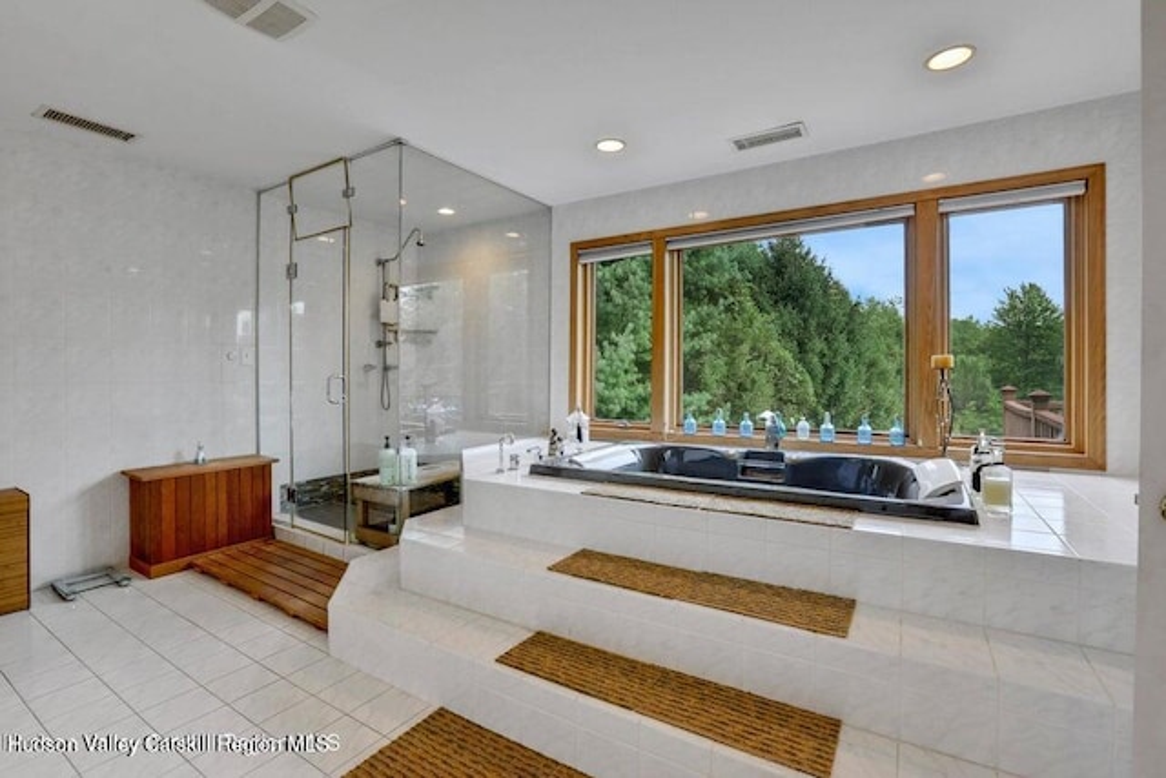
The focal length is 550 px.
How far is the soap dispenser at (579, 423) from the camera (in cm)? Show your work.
Endpoints: (579, 407), (577, 443)
Physical span ≈ 24.4 cm
Span in pixels = √((579 − 577)² + (443 − 407)²) = 36 px
Distance from the camera = focal length × physical span ÷ span in pixels = 550 × 24.4 ÷ 36 = 372.8 cm
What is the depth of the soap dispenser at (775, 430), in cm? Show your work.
Endpoints: (775, 411), (775, 450)
Physical span ≈ 23.5 cm
Span in pixels = 450 − 411 = 39 px
Distance from the camera = focal length × physical span ÷ span in pixels = 550 × 23.5 ÷ 39 = 331.4 cm
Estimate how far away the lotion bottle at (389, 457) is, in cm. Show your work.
Endpoints: (387, 435), (388, 486)
Physical span ≈ 28.8 cm
Span in pixels = √((388 − 387)² + (486 − 435)²) = 51 px
Distance from the camera = focal length × physical span ÷ span in pixels = 550 × 28.8 ÷ 51 = 310.6 cm
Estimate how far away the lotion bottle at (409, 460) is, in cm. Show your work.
Endpoints: (407, 434), (409, 485)
Physical span ≈ 28.8 cm
Span in pixels = √((409 − 407)² + (485 − 434)²) = 51 px
Distance from the camera = focal length × physical span ÷ span in pixels = 550 × 28.8 ÷ 51 = 310.6 cm
